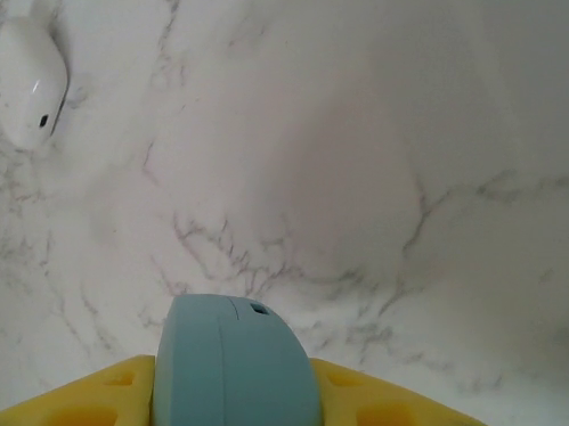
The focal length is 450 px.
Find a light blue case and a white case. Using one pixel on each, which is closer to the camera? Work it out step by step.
Light blue case: pixel (234, 370), depth ≈ 6.6 cm
White case: pixel (29, 78), depth ≈ 19.6 cm
Comparison: 6.6 < 19.6
Closer: light blue case
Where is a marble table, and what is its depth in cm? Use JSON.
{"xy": [352, 150], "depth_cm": 10.9}
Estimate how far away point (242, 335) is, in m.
0.073
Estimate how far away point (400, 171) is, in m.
0.101
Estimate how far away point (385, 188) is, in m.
0.105
